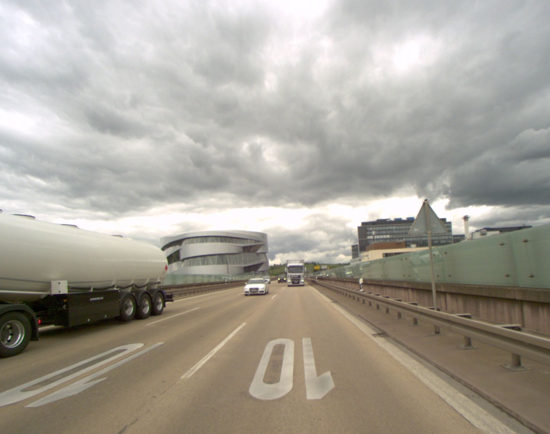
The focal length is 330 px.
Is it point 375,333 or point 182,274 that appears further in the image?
point 182,274

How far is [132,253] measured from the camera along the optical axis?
12.9 meters

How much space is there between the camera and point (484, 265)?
638cm

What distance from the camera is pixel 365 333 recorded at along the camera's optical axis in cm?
830

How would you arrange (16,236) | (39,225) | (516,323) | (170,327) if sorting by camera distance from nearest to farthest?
1. (516,323)
2. (16,236)
3. (39,225)
4. (170,327)

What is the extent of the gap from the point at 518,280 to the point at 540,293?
0.51 metres

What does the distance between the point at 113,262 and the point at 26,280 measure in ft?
10.6

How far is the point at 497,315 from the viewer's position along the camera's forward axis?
5869 mm

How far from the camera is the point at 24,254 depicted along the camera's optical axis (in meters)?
8.08

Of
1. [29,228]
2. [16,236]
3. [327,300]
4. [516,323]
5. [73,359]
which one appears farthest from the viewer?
[327,300]

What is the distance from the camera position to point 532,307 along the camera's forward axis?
15.8ft

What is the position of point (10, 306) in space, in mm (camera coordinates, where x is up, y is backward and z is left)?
(-2384, -8719, 6903)

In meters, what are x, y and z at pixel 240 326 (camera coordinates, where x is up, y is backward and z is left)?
(-3.74, -10.78, 1.16)

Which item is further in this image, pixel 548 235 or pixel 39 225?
pixel 39 225

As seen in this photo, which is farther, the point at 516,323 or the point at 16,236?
the point at 16,236

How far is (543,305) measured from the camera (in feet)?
15.2

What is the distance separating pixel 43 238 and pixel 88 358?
3.59 m

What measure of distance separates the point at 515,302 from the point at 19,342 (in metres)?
10.3

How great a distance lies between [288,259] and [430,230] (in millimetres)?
41731

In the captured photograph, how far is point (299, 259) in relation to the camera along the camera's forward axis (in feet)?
163

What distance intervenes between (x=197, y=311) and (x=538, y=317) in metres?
14.2

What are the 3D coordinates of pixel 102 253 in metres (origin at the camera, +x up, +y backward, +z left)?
(-1.26, -10.95, 5.57)

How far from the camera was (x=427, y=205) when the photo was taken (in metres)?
7.12
